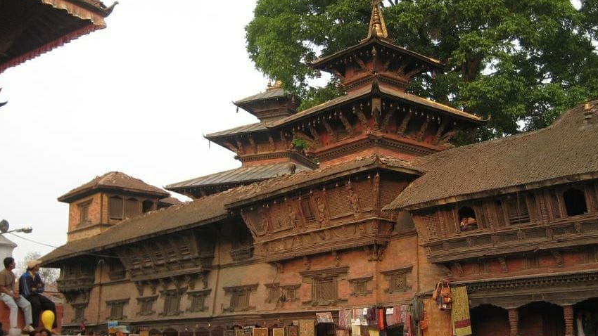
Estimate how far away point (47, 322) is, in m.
13.742
